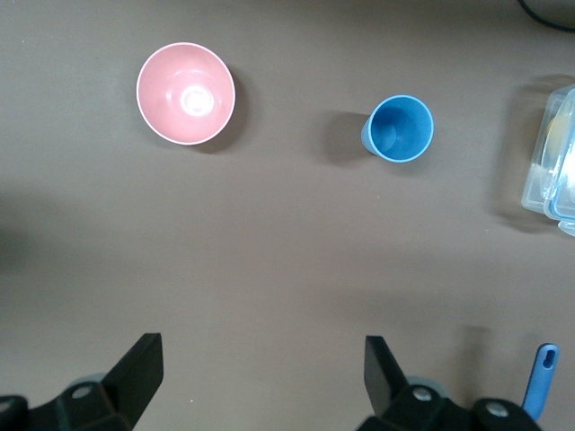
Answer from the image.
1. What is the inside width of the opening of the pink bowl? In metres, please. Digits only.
0.124
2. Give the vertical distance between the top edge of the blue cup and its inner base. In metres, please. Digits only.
0.101
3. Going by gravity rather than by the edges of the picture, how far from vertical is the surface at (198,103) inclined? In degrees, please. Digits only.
87
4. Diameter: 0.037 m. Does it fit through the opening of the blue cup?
Yes
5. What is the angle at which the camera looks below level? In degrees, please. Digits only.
81
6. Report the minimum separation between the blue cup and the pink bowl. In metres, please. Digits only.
0.179
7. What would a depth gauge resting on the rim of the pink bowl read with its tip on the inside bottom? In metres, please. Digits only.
0.042
